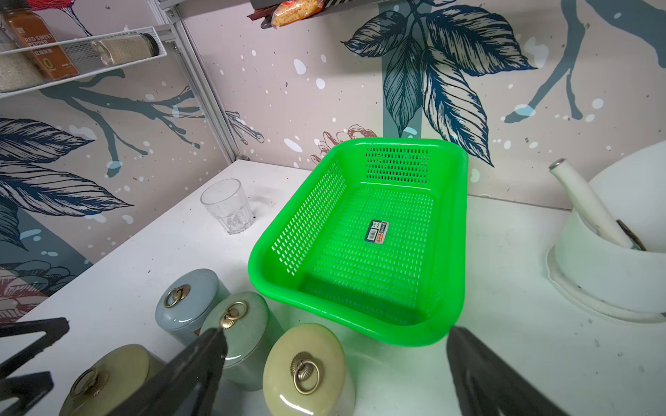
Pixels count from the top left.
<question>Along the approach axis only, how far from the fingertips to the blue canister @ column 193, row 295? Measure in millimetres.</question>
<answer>About 152 mm, forward only.</answer>
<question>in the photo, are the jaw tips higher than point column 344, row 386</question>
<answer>Yes.</answer>
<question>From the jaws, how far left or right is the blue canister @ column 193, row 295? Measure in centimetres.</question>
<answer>From here, 18.0 cm to the left.</answer>
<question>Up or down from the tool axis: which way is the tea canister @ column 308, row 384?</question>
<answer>Go down.</answer>
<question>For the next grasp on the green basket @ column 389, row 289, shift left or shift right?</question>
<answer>Right, judging by the image.</answer>
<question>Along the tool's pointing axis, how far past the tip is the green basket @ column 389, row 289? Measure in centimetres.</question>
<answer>Roughly 19.9 cm.</answer>
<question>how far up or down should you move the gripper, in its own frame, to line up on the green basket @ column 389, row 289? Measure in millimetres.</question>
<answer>The gripper should go 173 mm down.</answer>
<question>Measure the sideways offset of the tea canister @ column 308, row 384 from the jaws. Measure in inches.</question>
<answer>It comes to 0.9 in to the left.</answer>
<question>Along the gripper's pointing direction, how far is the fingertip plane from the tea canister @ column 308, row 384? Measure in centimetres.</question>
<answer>The tea canister @ column 308, row 384 is 5.2 cm ahead.</answer>
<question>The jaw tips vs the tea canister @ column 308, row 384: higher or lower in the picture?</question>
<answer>The jaw tips are higher in the picture.</answer>
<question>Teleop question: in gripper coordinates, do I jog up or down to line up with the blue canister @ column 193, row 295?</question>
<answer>Shift down.</answer>
